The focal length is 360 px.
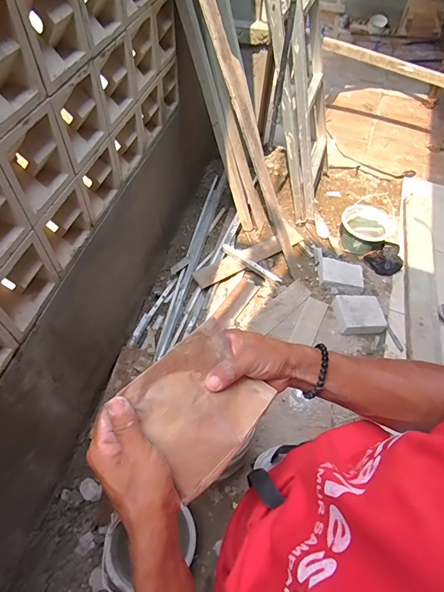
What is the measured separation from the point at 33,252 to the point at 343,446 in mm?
768

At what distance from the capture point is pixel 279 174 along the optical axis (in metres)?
2.110

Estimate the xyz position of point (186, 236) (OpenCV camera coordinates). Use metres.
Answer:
(-0.177, -0.300, 1.816)

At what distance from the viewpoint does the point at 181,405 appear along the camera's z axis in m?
0.356

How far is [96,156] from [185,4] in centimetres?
63.0

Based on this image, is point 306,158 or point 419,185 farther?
point 419,185

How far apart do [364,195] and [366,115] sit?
2.770ft

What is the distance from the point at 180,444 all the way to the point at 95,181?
2.960ft

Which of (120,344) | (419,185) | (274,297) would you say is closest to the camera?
(120,344)

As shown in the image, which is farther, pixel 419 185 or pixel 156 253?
pixel 419 185

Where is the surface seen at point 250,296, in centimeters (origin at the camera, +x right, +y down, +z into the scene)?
(12.6, 0.1, 161.4)

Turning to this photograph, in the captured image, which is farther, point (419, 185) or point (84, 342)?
point (419, 185)

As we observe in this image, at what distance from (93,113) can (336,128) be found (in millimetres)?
1959

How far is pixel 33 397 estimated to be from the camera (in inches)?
37.26

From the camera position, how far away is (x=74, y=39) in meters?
0.817

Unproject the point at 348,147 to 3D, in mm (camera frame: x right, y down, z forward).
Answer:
(829, -974, 2366)

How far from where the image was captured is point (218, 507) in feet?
3.871

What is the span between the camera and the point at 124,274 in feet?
4.591

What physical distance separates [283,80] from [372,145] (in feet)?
3.890

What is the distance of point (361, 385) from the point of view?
0.416 meters

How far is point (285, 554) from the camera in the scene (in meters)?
0.323

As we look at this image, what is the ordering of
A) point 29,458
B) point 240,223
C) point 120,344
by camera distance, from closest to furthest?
point 29,458, point 120,344, point 240,223

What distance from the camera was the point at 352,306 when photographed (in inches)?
61.57
